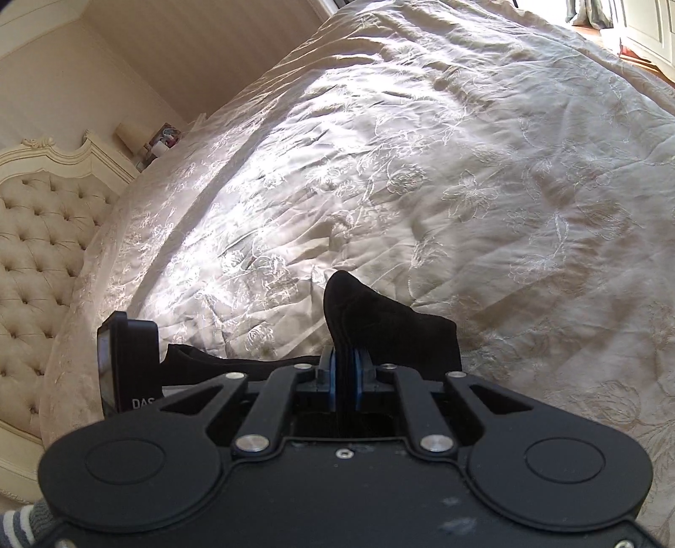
Tell me the distance between the camera and the surface at (244, 314). (Unit: centimetres) Format: JSON
=> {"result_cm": 45.6}
Relative to the surface at (169, 519), how far back does the surface at (354, 56) sit? (Unit: centimetres) Format: JSON
=> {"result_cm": 75.2}
Distance of the surface at (315, 162) from the lens? (Unit: centimetres) Format: JSON
=> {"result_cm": 56.1}
Work out how far the surface at (506, 253) is from the camera's viewpoint. (Unit: centimetres) Format: JSON
=> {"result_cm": 28.9}
Could you tell me how far apart the surface at (107, 199) and the surface at (544, 286) really are? (Unit: centimetres) Format: JSON
=> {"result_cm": 191.7}
Of the surface at (544, 286) and the surface at (107, 199), is the latter farther from the camera? Format: JSON
=> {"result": true}
I want to know how far the surface at (169, 519) is from the surface at (244, 314). (Unit: centimetres) Format: JSON
=> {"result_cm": 44.3}
